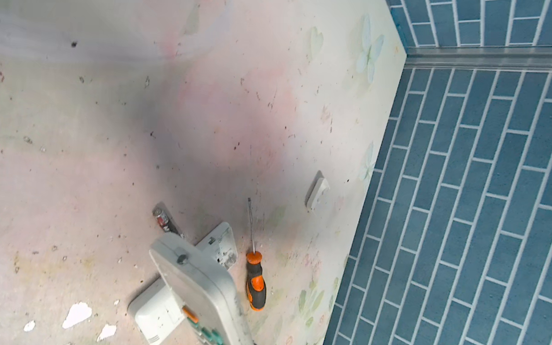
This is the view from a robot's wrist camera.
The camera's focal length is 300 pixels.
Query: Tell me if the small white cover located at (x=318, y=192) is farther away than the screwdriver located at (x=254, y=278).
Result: Yes
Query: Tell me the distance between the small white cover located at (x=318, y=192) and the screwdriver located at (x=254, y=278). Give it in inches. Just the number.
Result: 7
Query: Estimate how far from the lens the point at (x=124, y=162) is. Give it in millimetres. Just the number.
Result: 227
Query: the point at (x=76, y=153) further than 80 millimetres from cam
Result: Yes
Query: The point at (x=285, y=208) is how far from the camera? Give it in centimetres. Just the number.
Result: 44
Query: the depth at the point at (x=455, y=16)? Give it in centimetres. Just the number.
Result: 63
